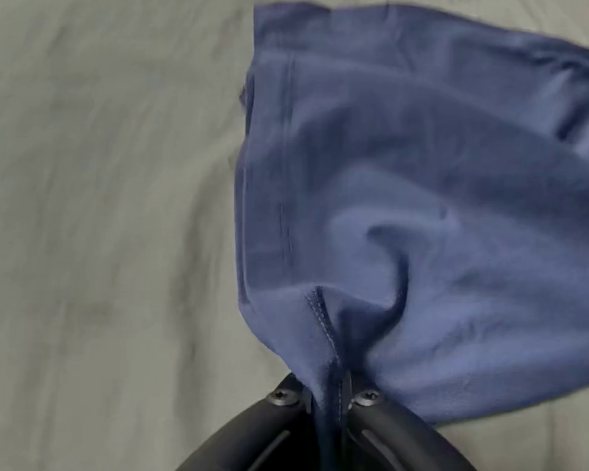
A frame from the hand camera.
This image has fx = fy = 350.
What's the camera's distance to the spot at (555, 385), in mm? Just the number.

131

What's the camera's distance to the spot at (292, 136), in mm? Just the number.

167

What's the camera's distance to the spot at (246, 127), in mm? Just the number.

179

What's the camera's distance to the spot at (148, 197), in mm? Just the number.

160

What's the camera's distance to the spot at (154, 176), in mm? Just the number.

165

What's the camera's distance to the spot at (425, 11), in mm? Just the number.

210

